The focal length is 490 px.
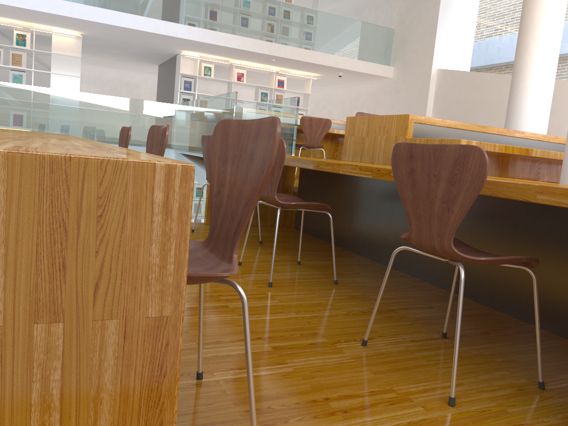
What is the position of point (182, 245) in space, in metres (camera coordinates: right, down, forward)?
(-0.10, 0.03, 0.48)

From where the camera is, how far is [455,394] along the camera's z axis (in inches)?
54.5

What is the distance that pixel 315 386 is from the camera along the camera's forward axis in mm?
1348

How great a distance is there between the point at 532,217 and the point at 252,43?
7377mm

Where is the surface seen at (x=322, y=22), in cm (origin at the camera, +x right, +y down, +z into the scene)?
(73, -360, 929)

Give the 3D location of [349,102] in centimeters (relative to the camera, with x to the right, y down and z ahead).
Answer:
(154, -261, 1165)

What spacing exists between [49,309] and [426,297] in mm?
2162

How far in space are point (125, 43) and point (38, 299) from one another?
378 inches

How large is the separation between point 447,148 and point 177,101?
8.74 m

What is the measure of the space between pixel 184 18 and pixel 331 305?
7.34m

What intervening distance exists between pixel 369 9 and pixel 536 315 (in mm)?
10809

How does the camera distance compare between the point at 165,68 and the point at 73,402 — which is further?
the point at 165,68

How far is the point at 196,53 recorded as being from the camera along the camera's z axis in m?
9.39

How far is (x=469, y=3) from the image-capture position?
8.71 metres

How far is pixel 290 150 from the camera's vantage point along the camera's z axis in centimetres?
429

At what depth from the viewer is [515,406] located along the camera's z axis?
1.34m

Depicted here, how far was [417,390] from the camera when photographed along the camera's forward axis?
4.54 ft

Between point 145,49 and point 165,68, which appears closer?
point 145,49

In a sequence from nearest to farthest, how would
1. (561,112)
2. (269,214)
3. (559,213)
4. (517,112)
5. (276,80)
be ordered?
1. (559,213)
2. (269,214)
3. (517,112)
4. (561,112)
5. (276,80)

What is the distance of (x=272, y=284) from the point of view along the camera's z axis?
2.35m

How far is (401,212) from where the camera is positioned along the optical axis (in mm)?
2894

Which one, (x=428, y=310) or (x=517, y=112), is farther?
(x=517, y=112)

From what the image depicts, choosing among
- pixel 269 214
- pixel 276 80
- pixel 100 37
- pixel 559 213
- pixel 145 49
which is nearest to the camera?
pixel 559 213
